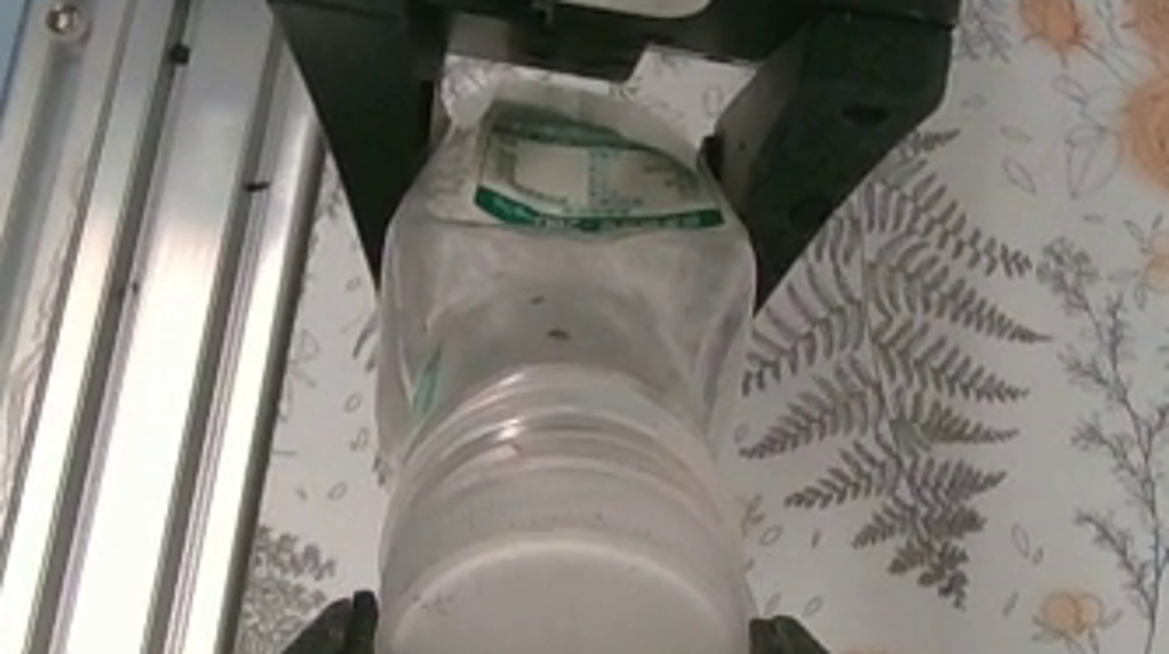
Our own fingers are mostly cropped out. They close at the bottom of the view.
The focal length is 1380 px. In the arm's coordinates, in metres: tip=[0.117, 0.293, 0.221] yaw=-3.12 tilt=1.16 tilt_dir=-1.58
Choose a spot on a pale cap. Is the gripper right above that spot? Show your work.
Pale cap: pixel (554, 648)
Spot straight below the gripper: (571, 643)
Gap right in the picture ≈ -0.002 m
Gap up in the picture ≈ -0.003 m
Picture right, in the arm's axes = (cos(yaw), sin(yaw)) = (cos(-3.12), sin(-3.12)) = (-1.000, -0.022)
Picture up, in the arm's axes = (-sin(yaw), cos(yaw)) = (0.022, -1.000)
Move = gap right × picture right + gap up × picture up = -0.002 × (-1.000, -0.022) + (-0.003) × (0.022, -1.000) = (0.002, 0.003) m
Goal = tip + move = (0.117, 0.293) + (0.002, 0.003) = (0.119, 0.296) m
Distance to move = √(0.002² + 0.003²) = 0.004 m
Lined up (within 0.02 m)? 0.004 < 0.02, so yes
